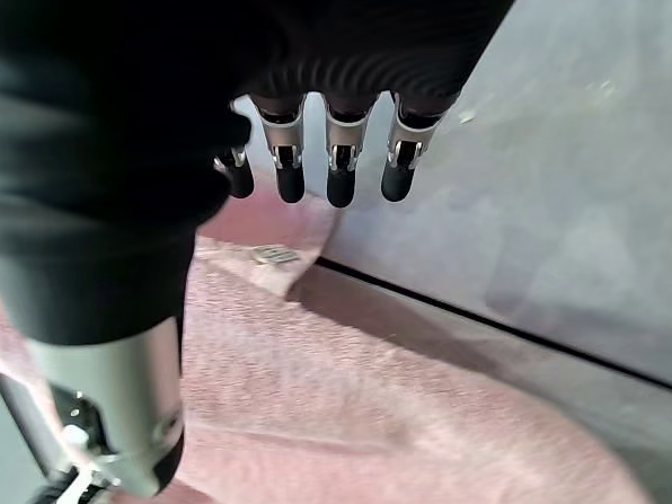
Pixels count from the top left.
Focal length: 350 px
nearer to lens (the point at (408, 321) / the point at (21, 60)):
the point at (21, 60)
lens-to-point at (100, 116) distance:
4.7 cm
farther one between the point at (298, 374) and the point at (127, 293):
the point at (298, 374)
